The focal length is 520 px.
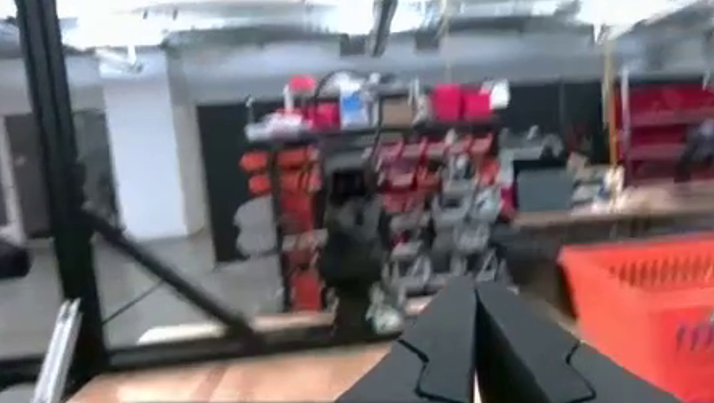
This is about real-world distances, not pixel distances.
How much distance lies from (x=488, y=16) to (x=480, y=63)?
1.251 ft

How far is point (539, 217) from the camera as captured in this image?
2193mm

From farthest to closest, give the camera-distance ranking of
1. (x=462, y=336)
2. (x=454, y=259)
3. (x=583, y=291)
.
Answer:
(x=454, y=259) > (x=583, y=291) > (x=462, y=336)

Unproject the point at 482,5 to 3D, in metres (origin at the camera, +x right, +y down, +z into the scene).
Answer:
(1.024, -1.594, 4.141)

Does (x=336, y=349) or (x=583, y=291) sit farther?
(x=336, y=349)

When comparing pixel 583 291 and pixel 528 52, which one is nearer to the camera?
pixel 583 291

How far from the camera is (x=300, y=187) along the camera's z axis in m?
2.558

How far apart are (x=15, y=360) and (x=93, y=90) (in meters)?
3.918

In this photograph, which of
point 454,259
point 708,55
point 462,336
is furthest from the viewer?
point 708,55

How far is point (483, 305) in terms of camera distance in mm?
87

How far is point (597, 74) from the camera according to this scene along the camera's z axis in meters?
4.125

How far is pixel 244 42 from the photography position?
4223 mm

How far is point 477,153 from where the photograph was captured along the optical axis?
7.379 ft

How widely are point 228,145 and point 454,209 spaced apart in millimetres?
2145

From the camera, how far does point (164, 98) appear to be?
421.6cm

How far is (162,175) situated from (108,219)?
3728 mm

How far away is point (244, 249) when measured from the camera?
9.142 feet

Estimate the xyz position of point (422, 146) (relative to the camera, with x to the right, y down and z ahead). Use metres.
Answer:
(0.292, -0.237, 2.250)

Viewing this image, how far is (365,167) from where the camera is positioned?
2.039 feet

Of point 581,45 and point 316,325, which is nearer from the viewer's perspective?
point 316,325

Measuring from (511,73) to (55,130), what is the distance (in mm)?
3958

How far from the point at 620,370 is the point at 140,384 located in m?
0.735

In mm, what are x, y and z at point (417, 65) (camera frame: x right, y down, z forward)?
(506, -1110, 4209)
